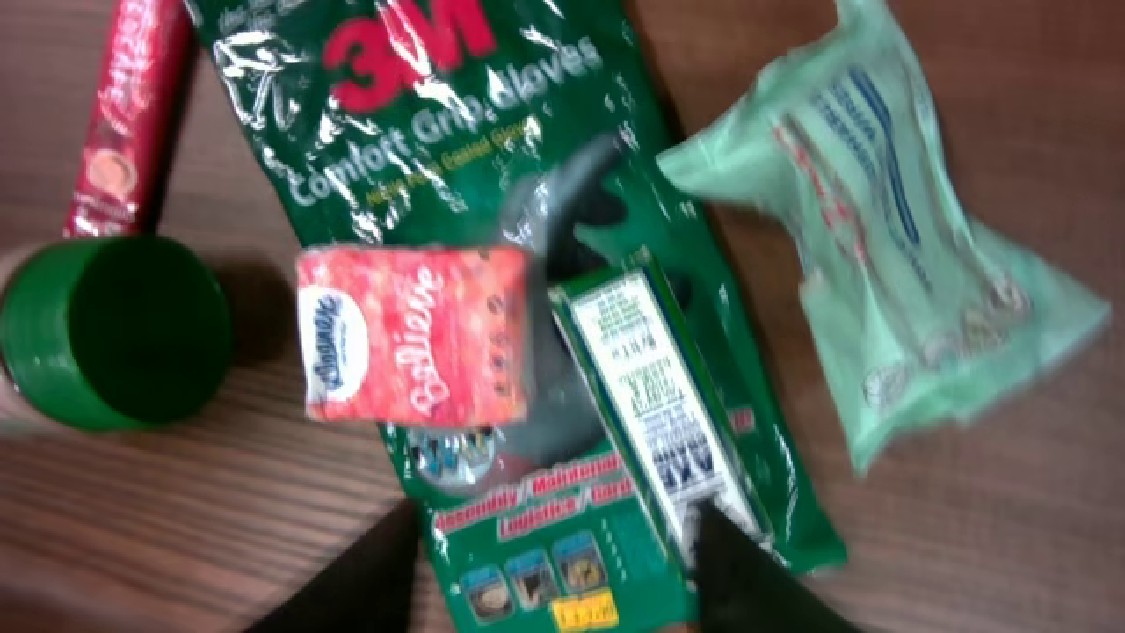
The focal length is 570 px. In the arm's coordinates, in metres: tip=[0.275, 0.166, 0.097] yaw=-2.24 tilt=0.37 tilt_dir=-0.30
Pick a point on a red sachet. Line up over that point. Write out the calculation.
Red sachet: pixel (412, 315)
Going straight down, the gripper lands at: (592, 413)
Error right in the picture ≈ -0.054 m
Error up in the picture ≈ 0.028 m
Picture right, in the arm's axes = (cos(yaw), sin(yaw)) = (cos(-2.24), sin(-2.24)) = (-0.620, -0.784)
Picture up, in the arm's axes = (-sin(yaw), cos(yaw)) = (0.784, -0.620)
Move = error right * picture right + error up * picture up = -0.054 * (-0.620, -0.784) + 0.028 * (0.784, -0.620) = (0.055, 0.025) m
Goal = tip + move = (0.275, 0.166) + (0.055, 0.025) = (0.330, 0.191) m
Distance to move = sqrt(0.055^2 + 0.025^2) = 0.060 m
Already lined up (within 0.02 m)? 0.060 >= 0.02, so no
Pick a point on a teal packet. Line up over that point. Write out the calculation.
Teal packet: pixel (943, 313)
Going straight down, the gripper lands at: (592, 413)
Error right in the picture ≈ 0.091 m
Error up in the picture ≈ 0.031 m
Picture right, in the arm's axes = (cos(yaw), sin(yaw)) = (cos(-2.24), sin(-2.24)) = (-0.620, -0.784)
Picture up, in the arm's axes = (-sin(yaw), cos(yaw)) = (0.784, -0.620)
Move = error right * picture right + error up * picture up = 0.091 * (-0.620, -0.784) + 0.031 * (0.784, -0.620) = (-0.032, -0.091) m
Goal = tip + move = (0.275, 0.166) + (-0.032, -0.091) = (0.243, 0.075) m
Distance to move = sqrt((-0.032)^2 + (-0.091)^2) = 0.096 m
Already lined up (within 0.02 m)? 0.096 >= 0.02, so no
